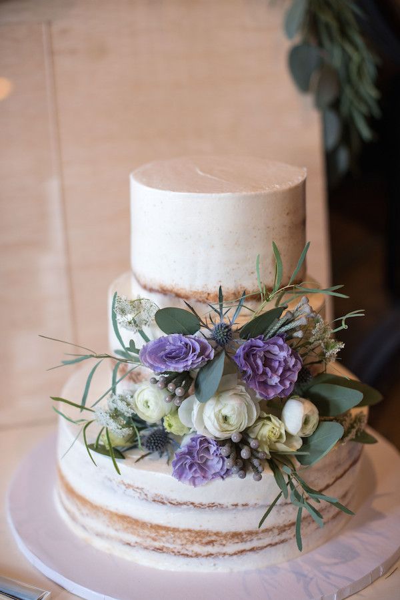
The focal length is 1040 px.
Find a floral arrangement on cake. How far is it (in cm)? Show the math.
Pixel: (231, 390)
Edge pixels: (52, 398), (380, 398)
Size in pixels = 380 - 52 = 328 px
Actual size ~ 27.0 cm
Distance = focal length * actual size / size in pixels = 1040 * 27.0 / 328 = 85.6 cm
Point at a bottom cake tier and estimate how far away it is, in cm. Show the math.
Pixel: (191, 511)
Edge pixels: (58, 490), (343, 524)
Size in pixels = sqrt((343 - 58)**2 + (524 - 490)**2) = 287 px
Actual size ~ 24.8 cm
Distance = focal length * actual size / size in pixels = 1040 * 24.8 / 287 = 89.9 cm
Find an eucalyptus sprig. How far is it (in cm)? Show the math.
Pixel: (298, 494)
Edge pixels: (269, 460), (323, 524)
Size in pixels = sqrt((323 - 269)**2 + (524 - 460)**2) = 84 px
Actual size ~ 6.9 cm
Distance = focal length * actual size / size in pixels = 1040 * 6.9 / 84 = 85.4 cm
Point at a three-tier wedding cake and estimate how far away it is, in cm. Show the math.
Pixel: (213, 383)
Edge pixels: (203, 570), (229, 156)
Size in pixels = sqrt((229 - 203)**2 + (570 - 156)**2) = 415 px
Actual size ~ 35.0 cm
Distance = focal length * actual size / size in pixels = 1040 * 35.0 / 415 = 87.7 cm
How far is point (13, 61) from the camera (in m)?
1.13
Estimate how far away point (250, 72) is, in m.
1.21
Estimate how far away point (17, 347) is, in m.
1.21
